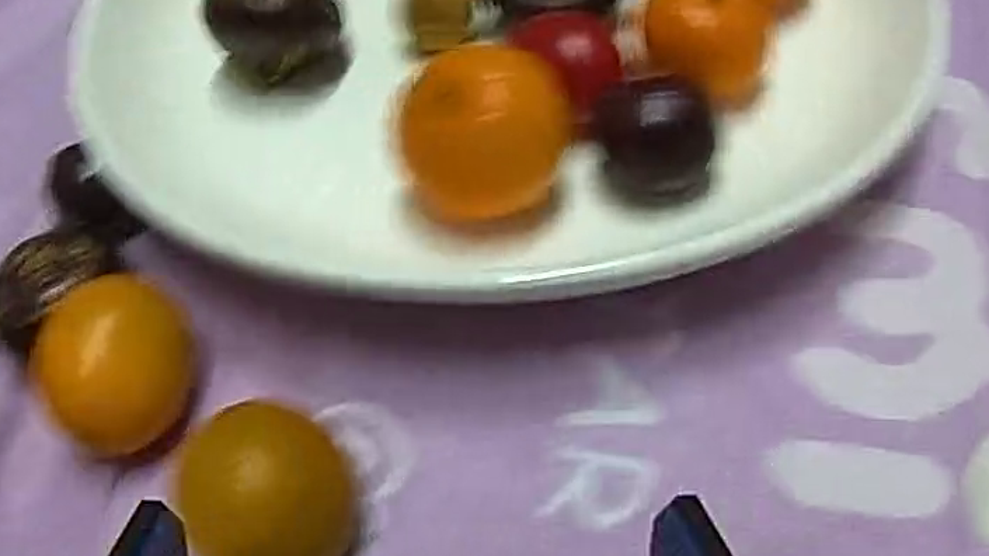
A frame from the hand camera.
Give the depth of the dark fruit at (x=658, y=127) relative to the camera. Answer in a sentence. I'd estimate 19.0 centimeters.
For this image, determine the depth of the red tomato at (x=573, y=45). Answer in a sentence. Its depth is about 20.7 centimeters.
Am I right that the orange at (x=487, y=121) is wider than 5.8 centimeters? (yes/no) No
